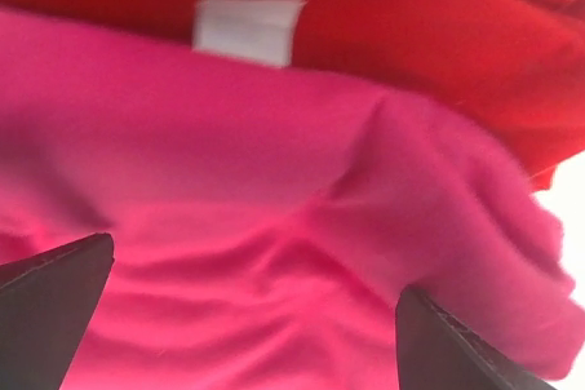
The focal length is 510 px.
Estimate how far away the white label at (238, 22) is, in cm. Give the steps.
True size ≈ 2.5 cm
Endpoints: (195, 15), (293, 33)
Size in the image = sqrt((293 - 195)^2 + (33 - 15)^2) = 100 px
Depth = focal length * true size / size in the image = 510 * 2.5 / 100 = 12.8 cm
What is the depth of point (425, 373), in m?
0.114
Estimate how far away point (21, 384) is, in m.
0.102
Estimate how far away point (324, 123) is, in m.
0.120
